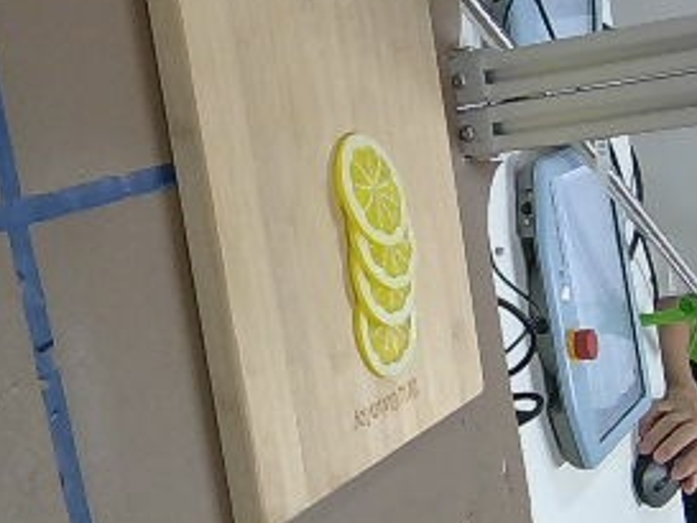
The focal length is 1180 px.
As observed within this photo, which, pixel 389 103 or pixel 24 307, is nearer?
pixel 24 307

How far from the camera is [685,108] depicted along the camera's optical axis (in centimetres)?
66.2

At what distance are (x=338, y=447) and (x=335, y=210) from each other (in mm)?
114

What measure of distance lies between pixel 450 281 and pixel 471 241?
0.059 m

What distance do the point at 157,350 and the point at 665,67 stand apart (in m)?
0.345

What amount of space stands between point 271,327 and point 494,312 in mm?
274

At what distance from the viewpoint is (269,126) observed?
528mm

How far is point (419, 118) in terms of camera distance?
659 mm

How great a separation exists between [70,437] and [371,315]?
19.1cm

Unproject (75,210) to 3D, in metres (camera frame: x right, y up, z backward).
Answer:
(-0.102, 0.019, -0.444)

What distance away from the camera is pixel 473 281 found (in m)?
0.728

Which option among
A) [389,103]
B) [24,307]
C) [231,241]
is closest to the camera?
[24,307]

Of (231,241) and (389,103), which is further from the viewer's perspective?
(389,103)

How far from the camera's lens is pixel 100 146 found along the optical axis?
459mm

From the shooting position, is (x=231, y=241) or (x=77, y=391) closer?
(x=77, y=391)

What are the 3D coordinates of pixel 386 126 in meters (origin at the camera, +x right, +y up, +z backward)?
(0.020, 0.071, -0.622)

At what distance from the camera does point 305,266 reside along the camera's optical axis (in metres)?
0.544

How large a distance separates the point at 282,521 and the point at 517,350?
0.578 metres

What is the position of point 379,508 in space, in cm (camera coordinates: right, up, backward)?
(1.6, -13.0, -62.0)

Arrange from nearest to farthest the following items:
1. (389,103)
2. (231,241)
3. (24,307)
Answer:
(24,307), (231,241), (389,103)

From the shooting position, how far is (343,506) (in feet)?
1.938

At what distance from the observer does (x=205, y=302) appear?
19.57 inches

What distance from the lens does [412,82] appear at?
0.653 meters
